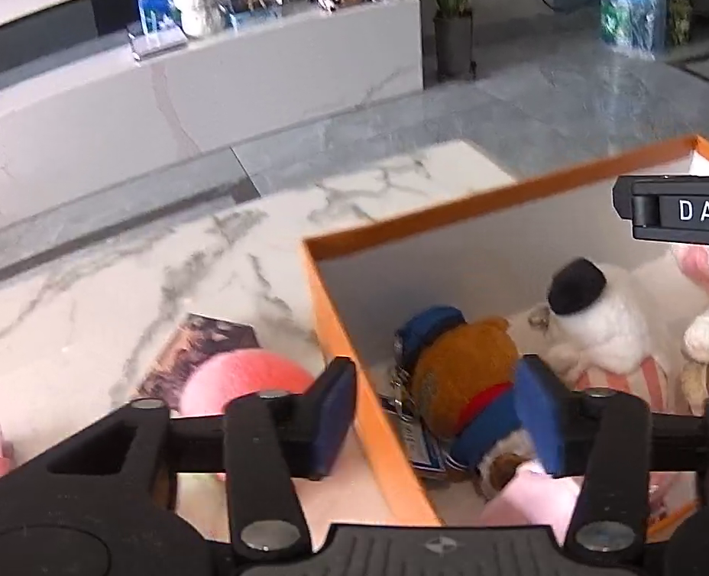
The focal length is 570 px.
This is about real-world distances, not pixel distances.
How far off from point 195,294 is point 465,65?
1504 millimetres

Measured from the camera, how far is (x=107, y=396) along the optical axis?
379mm

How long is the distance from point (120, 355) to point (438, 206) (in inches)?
10.45

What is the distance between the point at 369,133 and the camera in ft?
4.931

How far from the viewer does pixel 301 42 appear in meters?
1.423

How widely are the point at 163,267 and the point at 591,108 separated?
1.423 metres

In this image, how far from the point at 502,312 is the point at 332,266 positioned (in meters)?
0.131

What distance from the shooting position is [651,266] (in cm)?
40.3

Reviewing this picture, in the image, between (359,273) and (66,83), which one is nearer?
(359,273)

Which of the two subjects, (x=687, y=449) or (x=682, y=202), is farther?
(x=682, y=202)

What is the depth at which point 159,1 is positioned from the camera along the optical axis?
1.392m

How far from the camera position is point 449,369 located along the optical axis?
0.970 ft

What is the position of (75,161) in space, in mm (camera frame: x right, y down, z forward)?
(-747, -310, 1351)

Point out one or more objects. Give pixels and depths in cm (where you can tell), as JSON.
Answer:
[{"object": "booklet", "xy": [201, 343], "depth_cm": 37.5}, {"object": "orange box", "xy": [360, 326]}, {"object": "panda plush", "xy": [598, 326], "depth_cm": 27.8}, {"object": "marble table", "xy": [54, 289], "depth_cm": 47.7}, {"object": "pink pouch", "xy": [532, 496], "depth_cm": 18.0}, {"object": "ball", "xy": [246, 380]}]

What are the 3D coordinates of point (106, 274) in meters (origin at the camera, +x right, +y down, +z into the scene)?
(-0.226, -0.008, 0.484)

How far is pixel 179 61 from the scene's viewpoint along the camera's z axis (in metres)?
1.320

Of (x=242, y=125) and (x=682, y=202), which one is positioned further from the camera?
(x=242, y=125)

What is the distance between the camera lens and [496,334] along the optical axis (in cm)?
30.3
